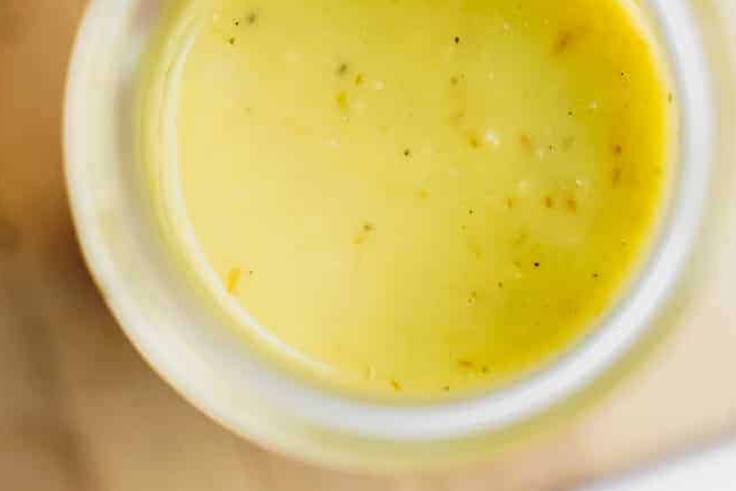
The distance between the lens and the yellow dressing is 32.7 cm.
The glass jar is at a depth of 32.6 cm.
